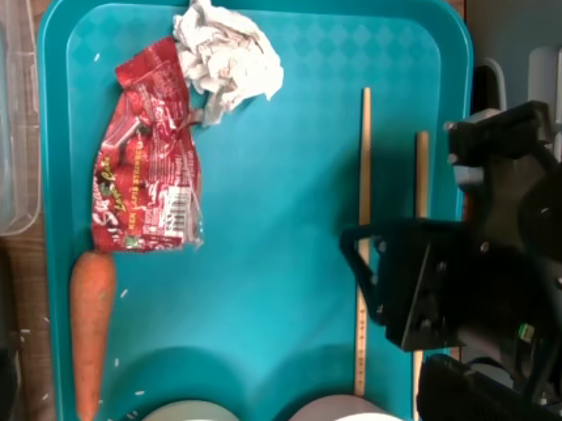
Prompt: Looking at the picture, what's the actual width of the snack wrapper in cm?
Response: 6 cm

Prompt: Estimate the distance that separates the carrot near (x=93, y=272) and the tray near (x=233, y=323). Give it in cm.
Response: 11 cm

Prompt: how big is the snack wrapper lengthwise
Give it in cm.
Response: 13 cm

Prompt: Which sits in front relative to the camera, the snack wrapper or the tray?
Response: the snack wrapper

